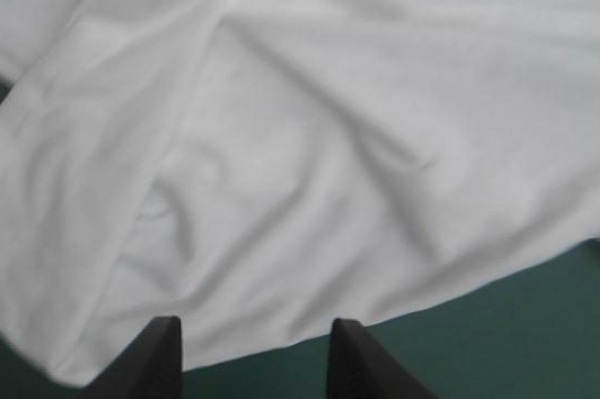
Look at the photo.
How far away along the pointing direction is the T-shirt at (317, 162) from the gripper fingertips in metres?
0.159
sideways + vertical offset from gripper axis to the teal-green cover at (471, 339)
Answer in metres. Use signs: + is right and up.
(0.109, -0.081)
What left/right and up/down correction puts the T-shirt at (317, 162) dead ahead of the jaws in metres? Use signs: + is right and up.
(0.032, 0.002)
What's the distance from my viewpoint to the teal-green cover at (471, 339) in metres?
0.271
